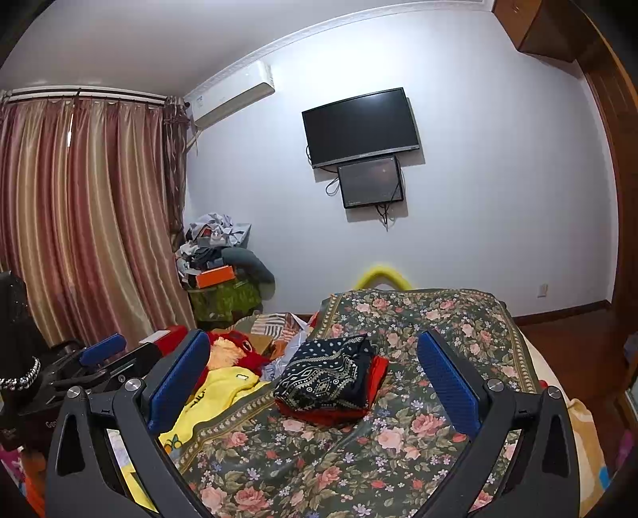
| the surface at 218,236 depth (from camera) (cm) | 182 |
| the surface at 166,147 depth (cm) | 182 |
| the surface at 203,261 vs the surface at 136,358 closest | surface at 136,358 |
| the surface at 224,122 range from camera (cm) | 184 |
